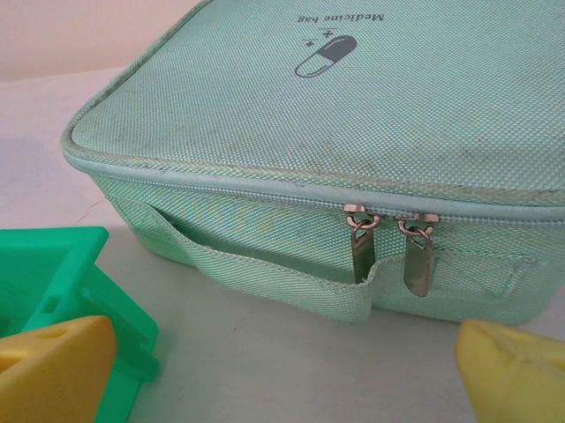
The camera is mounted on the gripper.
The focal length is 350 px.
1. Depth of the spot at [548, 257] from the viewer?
115 mm
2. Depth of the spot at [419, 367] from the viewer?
154 mm
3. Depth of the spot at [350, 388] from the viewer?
154 mm
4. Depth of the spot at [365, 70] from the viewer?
166 mm
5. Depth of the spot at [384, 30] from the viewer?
186 mm
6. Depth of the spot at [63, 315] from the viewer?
116 mm
